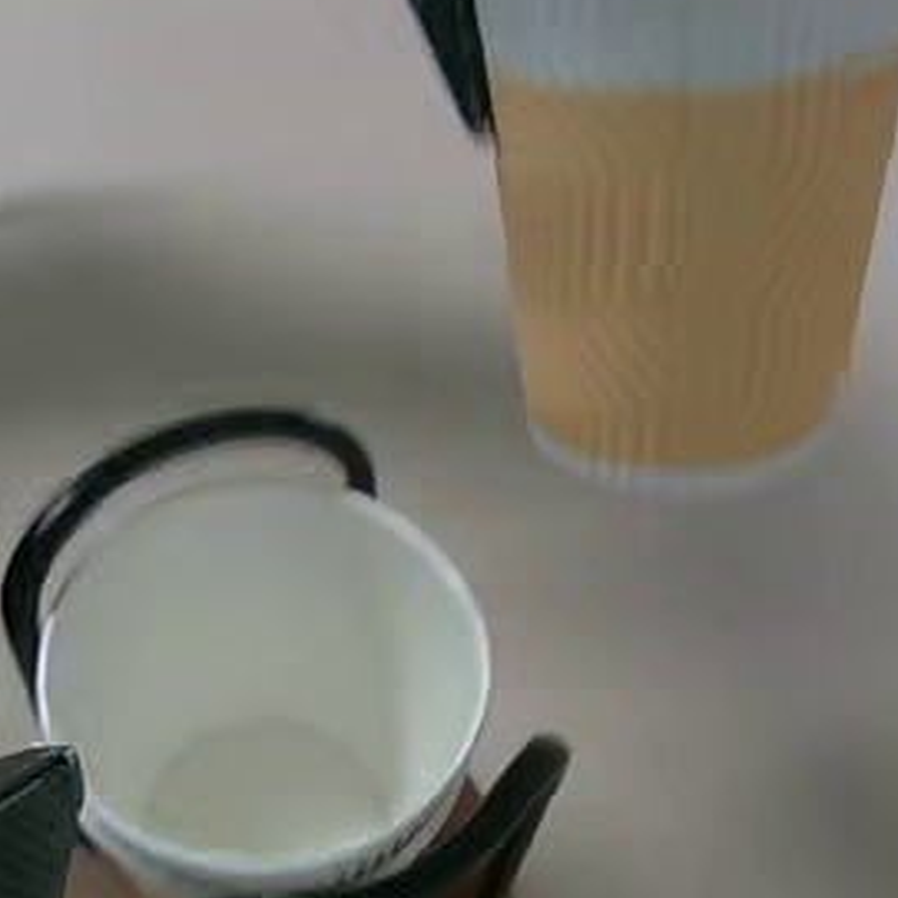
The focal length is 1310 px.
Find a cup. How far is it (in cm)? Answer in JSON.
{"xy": [323, 720], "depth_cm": 27.2}
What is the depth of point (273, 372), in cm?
37.4
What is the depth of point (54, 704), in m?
0.216
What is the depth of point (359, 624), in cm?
25.1
